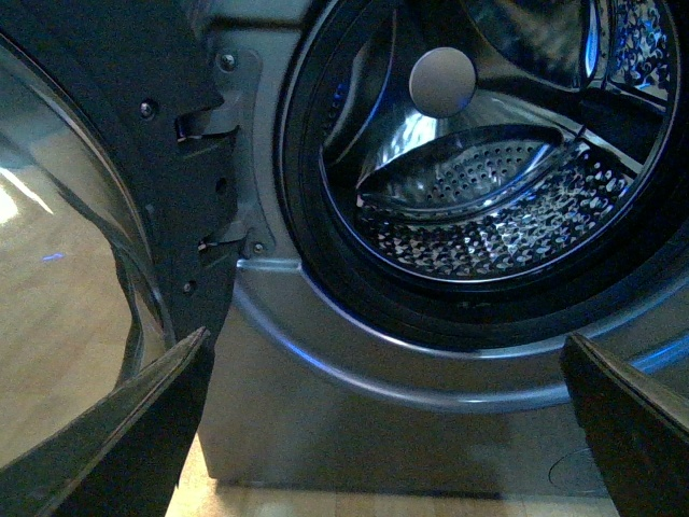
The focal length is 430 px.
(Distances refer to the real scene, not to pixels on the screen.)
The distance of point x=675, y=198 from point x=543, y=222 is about 0.308 metres.
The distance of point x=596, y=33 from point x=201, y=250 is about 0.687 metres.
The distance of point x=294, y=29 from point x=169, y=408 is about 0.274 metres.
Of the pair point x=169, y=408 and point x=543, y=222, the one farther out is point x=543, y=222.
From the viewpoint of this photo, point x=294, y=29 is 0.283 metres away.
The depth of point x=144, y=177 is 0.242 metres.
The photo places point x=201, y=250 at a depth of 0.322 metres.
